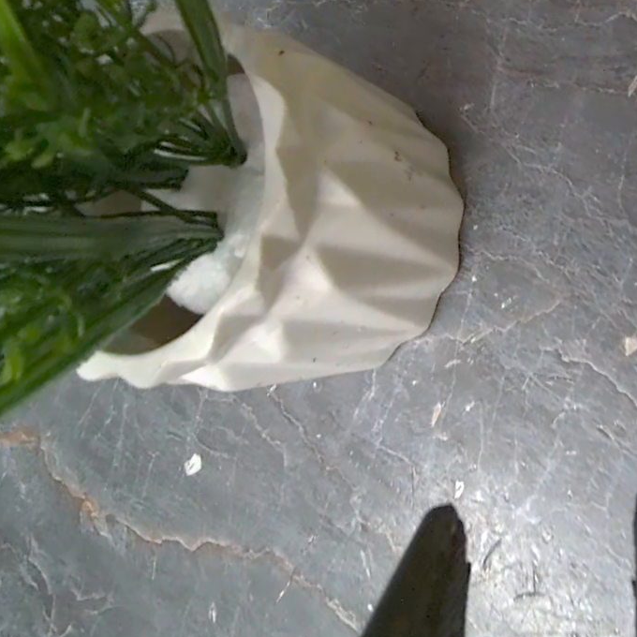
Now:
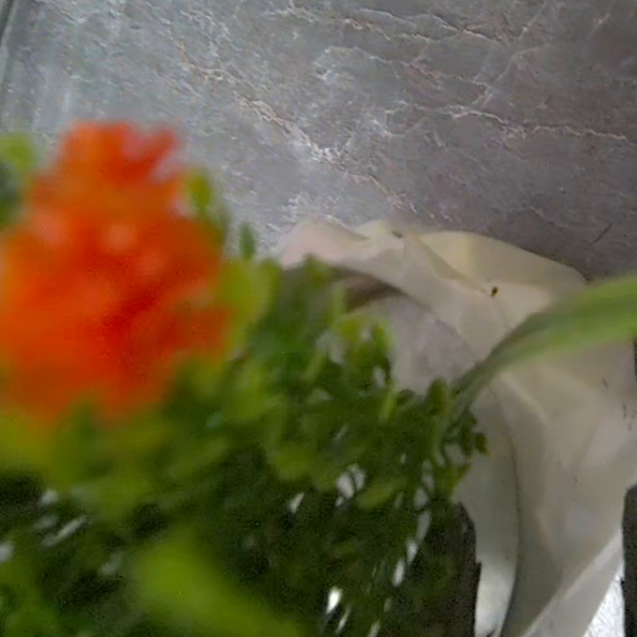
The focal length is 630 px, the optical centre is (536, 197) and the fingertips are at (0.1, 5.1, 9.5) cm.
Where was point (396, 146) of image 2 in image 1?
[273, 35]
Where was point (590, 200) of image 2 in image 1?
[414, 49]
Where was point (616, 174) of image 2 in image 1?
[432, 26]
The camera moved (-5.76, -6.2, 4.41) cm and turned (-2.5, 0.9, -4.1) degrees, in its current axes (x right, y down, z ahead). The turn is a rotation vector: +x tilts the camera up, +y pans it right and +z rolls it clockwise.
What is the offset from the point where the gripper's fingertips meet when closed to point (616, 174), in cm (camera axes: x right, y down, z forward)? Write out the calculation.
Same point in image 1: (432, 26)
Lens distortion: small, but non-square pixels can throw off triangulation
Depth by eye ≈ 17.3 cm
Right of the camera = (x - centre x) · depth / focal length = (616 - 536) · 17.3 / 630 = 2.2 cm
Down from the camera = (y - centre y) · depth / focal length = (174 - 197) · 17.3 / 630 = -0.6 cm
Offset = (right, down, depth) - fingertips = (2.2, -0.6, 17.3) - (0.1, 5.1, 9.5) = (2.1, -5.7, 7.8) cm
Between the fingers? no
